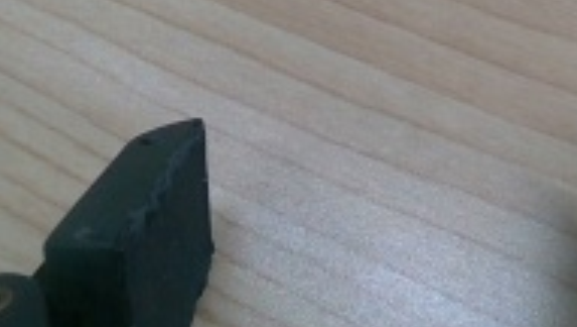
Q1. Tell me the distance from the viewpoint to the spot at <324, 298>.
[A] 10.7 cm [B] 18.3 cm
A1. A

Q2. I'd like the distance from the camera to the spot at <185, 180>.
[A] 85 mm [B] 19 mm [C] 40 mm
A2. A

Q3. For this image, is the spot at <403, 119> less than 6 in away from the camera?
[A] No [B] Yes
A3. B

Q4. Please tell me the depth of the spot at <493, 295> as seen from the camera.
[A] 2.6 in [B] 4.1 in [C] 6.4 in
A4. B

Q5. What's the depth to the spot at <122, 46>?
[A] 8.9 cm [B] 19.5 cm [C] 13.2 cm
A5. C

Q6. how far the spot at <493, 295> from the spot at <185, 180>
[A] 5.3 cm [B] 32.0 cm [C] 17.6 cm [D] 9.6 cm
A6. A

